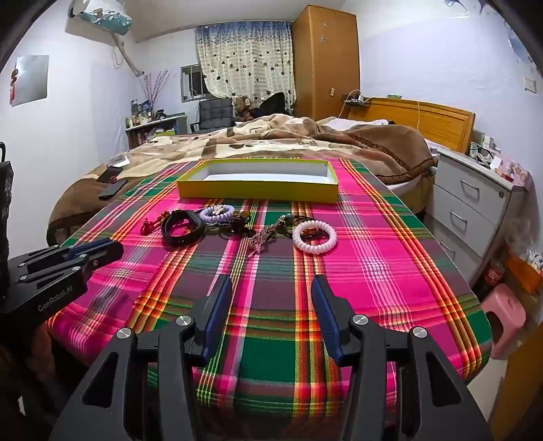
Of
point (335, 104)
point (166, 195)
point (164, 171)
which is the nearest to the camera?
point (166, 195)

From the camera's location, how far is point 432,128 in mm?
926

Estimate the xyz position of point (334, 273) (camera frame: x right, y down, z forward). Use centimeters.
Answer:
(6.4, 4.5, 19.7)

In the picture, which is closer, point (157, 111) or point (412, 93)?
point (412, 93)

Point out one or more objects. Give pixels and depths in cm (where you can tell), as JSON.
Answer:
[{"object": "shallow yellow cardboard box", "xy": [258, 192], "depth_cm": 33.6}, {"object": "white spiral hair tie", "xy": [314, 236]}, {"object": "pink plastic stool", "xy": [506, 318]}]

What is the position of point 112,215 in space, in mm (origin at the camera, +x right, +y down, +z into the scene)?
(-302, -23, 316)

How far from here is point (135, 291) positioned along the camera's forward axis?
17.3cm

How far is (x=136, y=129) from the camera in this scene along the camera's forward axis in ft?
6.780

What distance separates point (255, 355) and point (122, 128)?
2810mm

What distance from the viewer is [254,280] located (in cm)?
19.2

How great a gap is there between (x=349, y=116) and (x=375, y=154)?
1464mm

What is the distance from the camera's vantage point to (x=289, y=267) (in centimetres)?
20.7

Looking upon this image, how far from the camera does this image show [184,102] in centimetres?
231.6

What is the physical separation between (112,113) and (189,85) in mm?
1138

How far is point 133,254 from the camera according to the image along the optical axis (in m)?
0.224

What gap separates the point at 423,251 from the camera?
214 millimetres

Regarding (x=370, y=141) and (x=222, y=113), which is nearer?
(x=370, y=141)

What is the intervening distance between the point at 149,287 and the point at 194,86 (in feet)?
9.902
